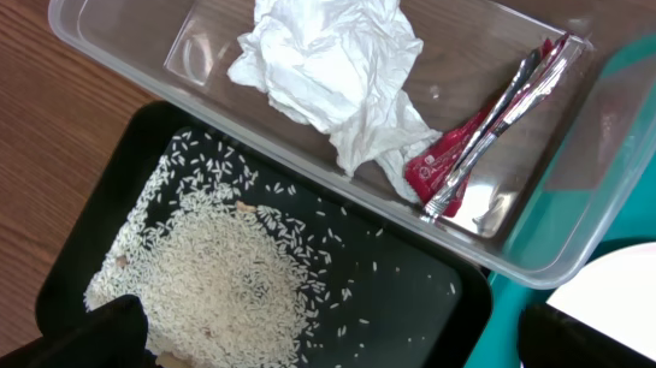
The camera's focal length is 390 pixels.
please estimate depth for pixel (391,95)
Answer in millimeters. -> 250 millimeters.
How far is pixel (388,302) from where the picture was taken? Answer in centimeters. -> 28.1 centimeters.
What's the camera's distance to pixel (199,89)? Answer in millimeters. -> 314 millimeters.
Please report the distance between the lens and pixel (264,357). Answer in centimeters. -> 29.0 centimeters.
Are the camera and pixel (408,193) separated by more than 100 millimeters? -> Yep.
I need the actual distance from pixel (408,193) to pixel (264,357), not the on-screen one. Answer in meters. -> 0.161 meters.
